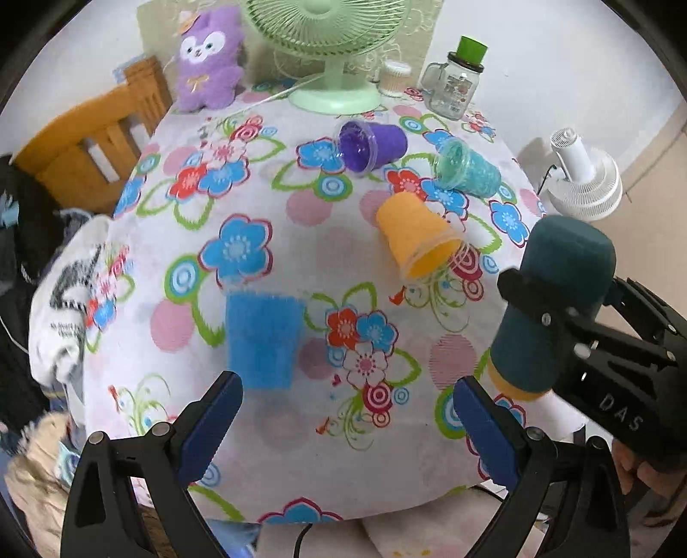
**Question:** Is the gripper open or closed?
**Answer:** The gripper is open.

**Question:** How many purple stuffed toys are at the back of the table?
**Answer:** One.

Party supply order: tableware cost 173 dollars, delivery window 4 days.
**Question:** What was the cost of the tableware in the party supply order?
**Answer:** The tableware cost 173 dollars.

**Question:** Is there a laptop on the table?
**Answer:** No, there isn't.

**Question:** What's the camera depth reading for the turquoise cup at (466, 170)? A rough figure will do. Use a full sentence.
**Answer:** From the look of it, the turquoise cup at (466, 170) is 0.28 m from the camera.

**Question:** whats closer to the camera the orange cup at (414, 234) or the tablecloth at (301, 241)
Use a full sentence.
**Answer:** In the depth comparison of the orange cup at (414, 234) and the tablecloth at (301, 241), the closer one is the orange cup.

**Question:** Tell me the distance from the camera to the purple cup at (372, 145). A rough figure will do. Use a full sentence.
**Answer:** The range from the camera to the purple cup at (372, 145) is 0.26 m.

